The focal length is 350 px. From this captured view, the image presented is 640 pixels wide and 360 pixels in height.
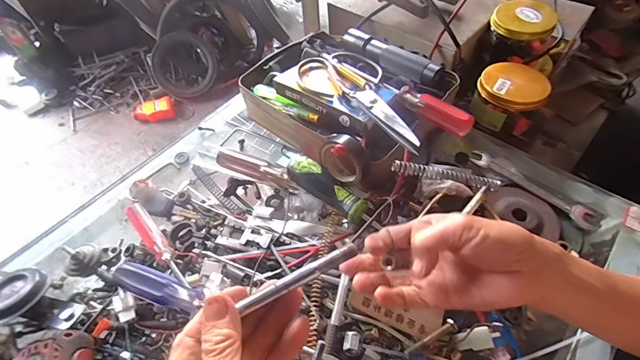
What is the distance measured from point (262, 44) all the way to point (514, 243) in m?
2.321

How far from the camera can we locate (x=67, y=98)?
2.107m

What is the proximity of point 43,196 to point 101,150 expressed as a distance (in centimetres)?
34.0

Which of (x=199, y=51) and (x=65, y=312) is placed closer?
(x=65, y=312)

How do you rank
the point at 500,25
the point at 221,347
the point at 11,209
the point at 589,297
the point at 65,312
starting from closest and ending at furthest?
the point at 221,347
the point at 589,297
the point at 65,312
the point at 500,25
the point at 11,209

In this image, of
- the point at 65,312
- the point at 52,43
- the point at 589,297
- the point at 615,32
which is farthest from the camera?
the point at 52,43

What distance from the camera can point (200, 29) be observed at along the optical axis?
7.306ft

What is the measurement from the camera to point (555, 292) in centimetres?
26.6

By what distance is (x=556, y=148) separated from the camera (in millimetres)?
613

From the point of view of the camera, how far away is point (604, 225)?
402 millimetres

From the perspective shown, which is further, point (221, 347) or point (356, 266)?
point (356, 266)

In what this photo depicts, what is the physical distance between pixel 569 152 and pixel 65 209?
190.5 centimetres

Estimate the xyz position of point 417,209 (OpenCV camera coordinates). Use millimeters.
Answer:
(106, 32, 382)

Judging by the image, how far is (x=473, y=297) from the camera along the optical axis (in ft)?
0.876

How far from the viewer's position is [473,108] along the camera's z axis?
1.616 ft

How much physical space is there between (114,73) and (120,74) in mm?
38

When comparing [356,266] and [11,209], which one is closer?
[356,266]

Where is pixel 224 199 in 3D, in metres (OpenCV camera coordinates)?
(-0.116, 0.024, 0.428)

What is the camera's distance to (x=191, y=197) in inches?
17.15

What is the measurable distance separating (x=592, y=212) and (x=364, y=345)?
1.002 ft

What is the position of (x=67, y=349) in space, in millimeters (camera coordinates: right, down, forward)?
(-204, 138, 285)

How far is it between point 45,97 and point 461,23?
2.473 metres

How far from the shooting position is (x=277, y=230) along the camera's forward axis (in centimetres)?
38.9
